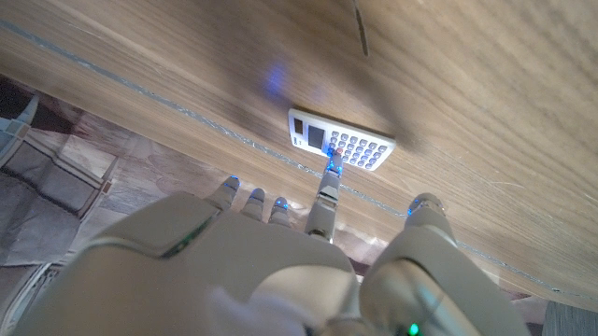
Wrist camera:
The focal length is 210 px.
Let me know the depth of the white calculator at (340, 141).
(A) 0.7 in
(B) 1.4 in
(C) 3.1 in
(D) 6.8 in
(D) 6.8 in
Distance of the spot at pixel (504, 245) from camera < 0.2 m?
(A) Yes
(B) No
(B) No
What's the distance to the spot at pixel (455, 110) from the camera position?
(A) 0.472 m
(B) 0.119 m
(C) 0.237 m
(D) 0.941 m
(B) 0.119 m
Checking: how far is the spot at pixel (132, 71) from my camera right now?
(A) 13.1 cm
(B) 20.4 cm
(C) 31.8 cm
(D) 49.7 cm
(B) 20.4 cm
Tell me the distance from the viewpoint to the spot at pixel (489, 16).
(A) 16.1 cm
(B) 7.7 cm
(B) 7.7 cm
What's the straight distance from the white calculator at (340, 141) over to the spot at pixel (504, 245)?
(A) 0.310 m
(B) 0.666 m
(A) 0.310 m
